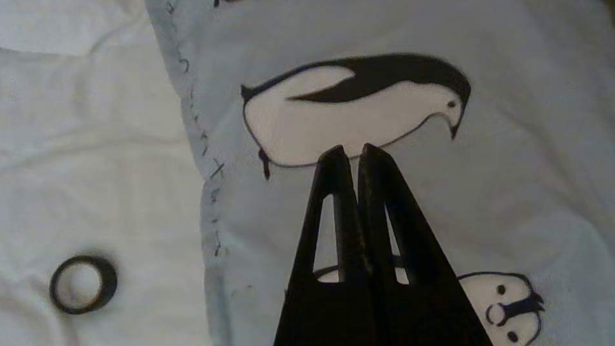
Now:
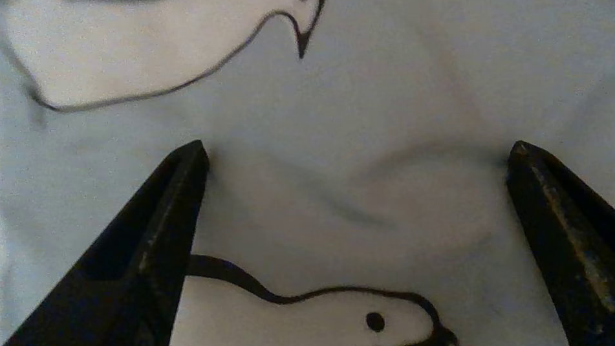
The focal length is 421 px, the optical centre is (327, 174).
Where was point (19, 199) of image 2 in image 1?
[144, 231]
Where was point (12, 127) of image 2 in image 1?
[139, 173]
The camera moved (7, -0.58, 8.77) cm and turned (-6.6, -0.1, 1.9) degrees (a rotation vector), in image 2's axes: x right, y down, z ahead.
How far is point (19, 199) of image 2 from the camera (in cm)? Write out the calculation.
Match in image 1: (144, 231)
Lens distortion: small
Corrected for the turn = (144, 231) rotated by (6.6, 0.1, -1.9) degrees = (148, 188)
Parallax in x = 148 - 19 = 129 px
Pixels from centre = 148 - 327 = -179 px
Depth = (focal length × move right - pixels from centre × move ahead) / parallax = (421 × 7 - (-179) × 8.77) / 129 = (2947 - (-1569.83)) / 129 = 4516.83 / 129 = 35.0 cm
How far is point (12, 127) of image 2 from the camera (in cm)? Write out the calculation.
Match in image 1: (139, 173)
Lens distortion: small
Corrected for the turn = (139, 173) rotated by (6.6, 0.1, -1.9) degrees = (138, 131)
Parallax in x = 138 - 12 = 126 px
Pixels from centre = 138 - 327 = -189 px
Depth = (focal length × move right - pixels from centre × move ahead) / parallax = (421 × 7 - (-189) × 8.77) / 126 = (2947 - (-1657.53)) / 126 = 4604.53 / 126 = 36.5 cm
